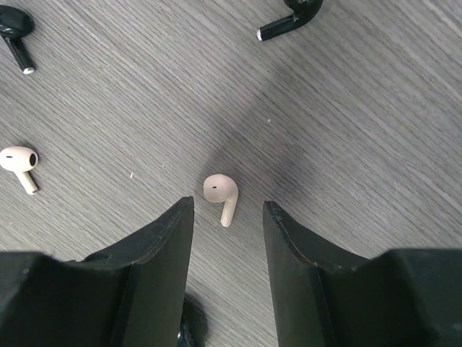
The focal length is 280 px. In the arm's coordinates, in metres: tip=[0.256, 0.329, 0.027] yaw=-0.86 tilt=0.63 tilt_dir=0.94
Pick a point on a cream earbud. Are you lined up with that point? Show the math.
Cream earbud: pixel (220, 188)
Going straight down, the gripper lands at: (228, 203)
Gap right in the image ≈ -0.004 m
Gap up in the image ≈ 0.010 m
Image right, in the arm's axes = (cos(yaw), sin(yaw)) = (cos(-0.86), sin(-0.86)) = (0.652, -0.758)
Image up, in the arm's axes = (-sin(yaw), cos(yaw)) = (0.758, 0.652)
Move = gap right × image right + gap up × image up = -0.004 × (0.652, -0.758) + 0.010 × (0.758, 0.652) = (0.005, 0.010) m
New position = tip + move = (0.256, 0.329) + (0.005, 0.010) = (0.261, 0.339) m
Distance to move = √(0.005² + 0.010²) = 0.011 m
Lined up (within 0.02 m)? 0.011 < 0.02, so yes
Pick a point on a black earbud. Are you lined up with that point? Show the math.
Black earbud: pixel (16, 24)
Going straight down, the gripper lands at: (228, 203)
Gap right in the image ≈ -0.105 m
Gap up in the image ≈ 0.091 m
Image right, in the arm's axes = (cos(yaw), sin(yaw)) = (cos(-0.86), sin(-0.86)) = (0.652, -0.758)
Image up, in the arm's axes = (-sin(yaw), cos(yaw)) = (0.758, 0.652)
Move = gap right × image right + gap up × image up = -0.105 × (0.652, -0.758) + 0.091 × (0.758, 0.652) = (0.001, 0.139) m
New position = tip + move = (0.256, 0.329) + (0.001, 0.139) = (0.257, 0.468) m
Distance to move = √(0.001² + 0.139²) = 0.139 m
Lined up (within 0.02 m)? 0.139 ≥ 0.02, so no
